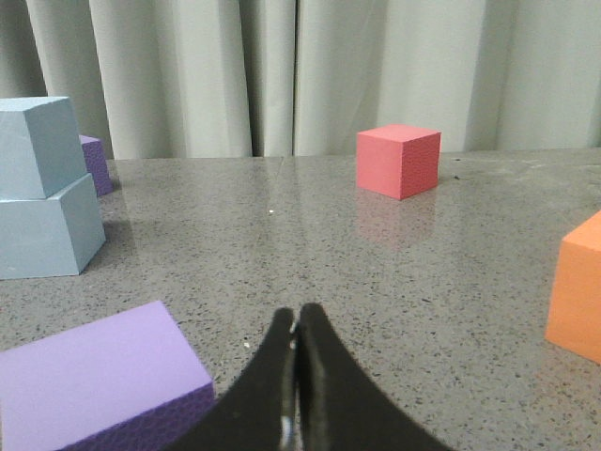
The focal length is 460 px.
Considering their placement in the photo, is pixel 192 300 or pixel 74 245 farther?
pixel 74 245

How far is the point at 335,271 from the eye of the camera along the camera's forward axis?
0.337 m

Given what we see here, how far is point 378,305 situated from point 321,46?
39.1 cm

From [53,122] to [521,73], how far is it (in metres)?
0.556

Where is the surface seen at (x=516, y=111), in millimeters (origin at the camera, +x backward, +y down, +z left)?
(-629, -139, -295)

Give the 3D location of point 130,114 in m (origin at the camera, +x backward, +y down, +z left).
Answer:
(-0.637, -0.137, 0.228)

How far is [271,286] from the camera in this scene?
322 millimetres

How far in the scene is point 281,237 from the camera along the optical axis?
1.289ft

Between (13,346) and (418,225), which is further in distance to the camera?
(418,225)

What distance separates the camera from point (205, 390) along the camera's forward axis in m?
0.154

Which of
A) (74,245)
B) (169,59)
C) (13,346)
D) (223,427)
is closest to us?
(223,427)

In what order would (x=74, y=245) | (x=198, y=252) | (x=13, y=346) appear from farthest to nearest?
(x=198, y=252) → (x=74, y=245) → (x=13, y=346)

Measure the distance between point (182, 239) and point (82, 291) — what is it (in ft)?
0.313

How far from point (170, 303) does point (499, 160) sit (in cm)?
44.7

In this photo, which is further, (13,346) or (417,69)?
(417,69)

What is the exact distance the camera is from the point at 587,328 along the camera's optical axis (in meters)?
0.239

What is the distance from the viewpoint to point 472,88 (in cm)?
59.0

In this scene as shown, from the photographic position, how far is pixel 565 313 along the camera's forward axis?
0.805 ft

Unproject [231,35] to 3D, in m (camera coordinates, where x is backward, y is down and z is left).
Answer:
(-0.577, -0.222, 0.082)

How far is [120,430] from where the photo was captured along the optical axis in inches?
5.56

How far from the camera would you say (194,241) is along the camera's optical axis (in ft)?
1.293

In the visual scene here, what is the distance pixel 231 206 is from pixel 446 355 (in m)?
0.274

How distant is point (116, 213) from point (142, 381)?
334 millimetres
